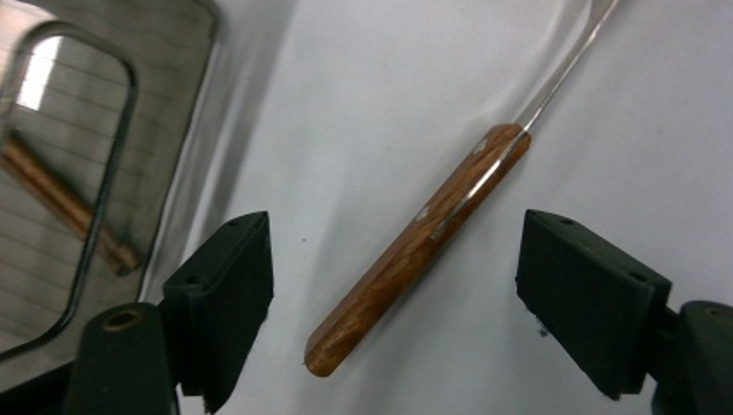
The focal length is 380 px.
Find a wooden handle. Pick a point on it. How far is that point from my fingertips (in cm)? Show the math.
Where the fingertips would meet: at (398, 232), depth ≈ 11.4 cm
Wooden handle: at (393, 274), depth ≈ 11.6 cm
Forward = object depth − fingertip depth = 11.6 − 11.4 = 0.2 cm
Right of the fingertips ≈ -0.1 cm
Down from the fingertips ≈ 1.3 cm
Total distance = √(forward² + right² + down²) = √(0.2² + (-0.1)² + 1.3²) = 1.3 cm
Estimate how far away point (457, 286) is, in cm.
12.7
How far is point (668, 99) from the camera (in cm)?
11.5
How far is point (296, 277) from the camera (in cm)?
13.5
